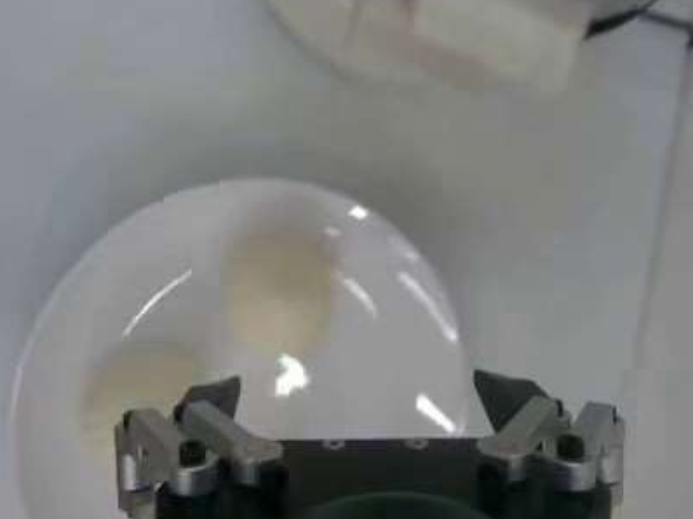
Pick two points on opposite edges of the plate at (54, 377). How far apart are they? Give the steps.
Real size ≈ 29.6 cm
Edge pixels: (15, 429), (435, 274)
Size in pixels = √((435 - 15)² + (429 - 274)²) = 448 px
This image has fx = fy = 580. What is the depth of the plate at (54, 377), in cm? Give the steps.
Distance = focal length · real size / size in pixels = 580 · 29.6 / 448 = 38.3 cm
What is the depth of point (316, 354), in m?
0.423
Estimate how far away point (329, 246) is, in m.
0.416
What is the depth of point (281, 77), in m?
0.411
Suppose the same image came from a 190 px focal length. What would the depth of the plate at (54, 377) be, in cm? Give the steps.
Distance = focal length · real size / size in pixels = 190 · 29.6 / 448 = 12.6 cm
